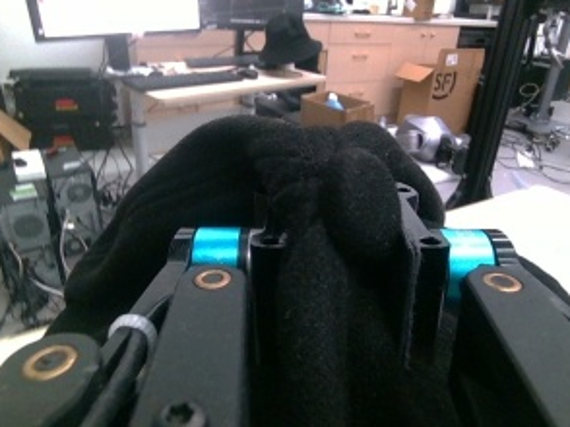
[request] Looking at the black hat, how wide is it?
[reply] 0.6ft.
